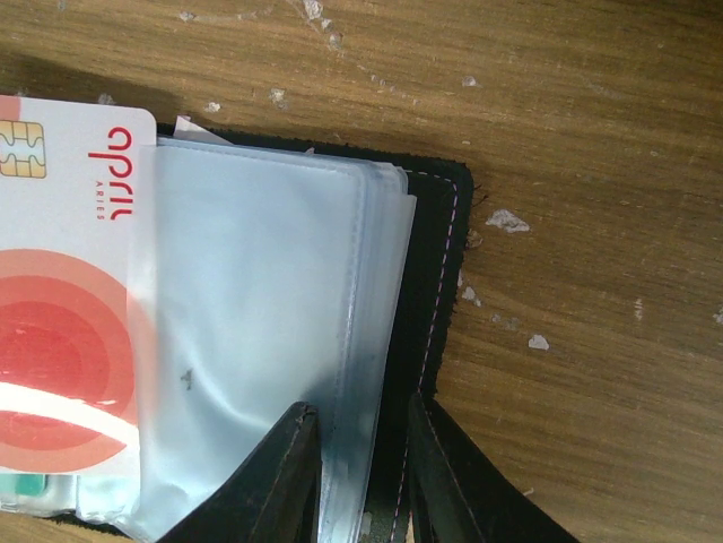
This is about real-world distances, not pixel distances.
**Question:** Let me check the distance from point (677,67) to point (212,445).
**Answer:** 12 cm

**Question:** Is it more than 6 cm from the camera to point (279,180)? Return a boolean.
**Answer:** true

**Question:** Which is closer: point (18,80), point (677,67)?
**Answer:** point (677,67)

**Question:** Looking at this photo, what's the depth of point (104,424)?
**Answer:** 10 cm

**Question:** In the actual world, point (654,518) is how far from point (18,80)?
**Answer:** 18 cm

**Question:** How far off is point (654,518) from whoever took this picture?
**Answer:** 9 cm

